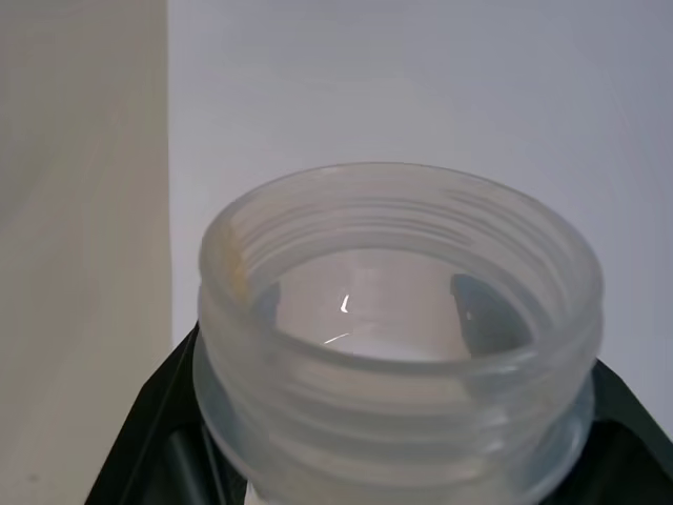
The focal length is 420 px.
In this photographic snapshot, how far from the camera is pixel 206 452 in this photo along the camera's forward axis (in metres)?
0.064

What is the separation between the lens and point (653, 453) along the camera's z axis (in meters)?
0.059
